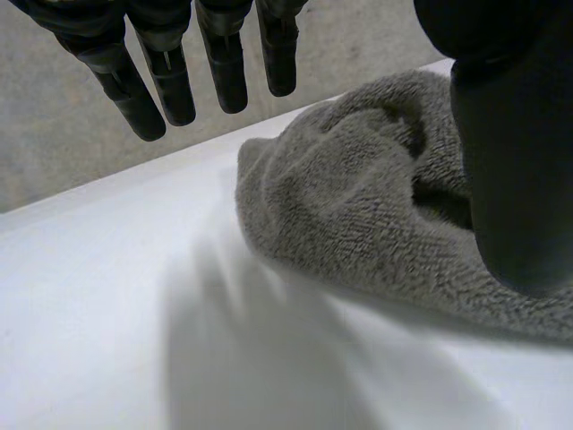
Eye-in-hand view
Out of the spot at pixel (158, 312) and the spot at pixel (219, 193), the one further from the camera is the spot at pixel (219, 193).
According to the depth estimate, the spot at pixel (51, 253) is 365mm from the camera.
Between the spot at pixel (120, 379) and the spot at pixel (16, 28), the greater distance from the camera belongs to the spot at pixel (16, 28).
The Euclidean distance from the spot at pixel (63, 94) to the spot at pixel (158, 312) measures 525mm.
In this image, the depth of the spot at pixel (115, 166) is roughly 642mm.
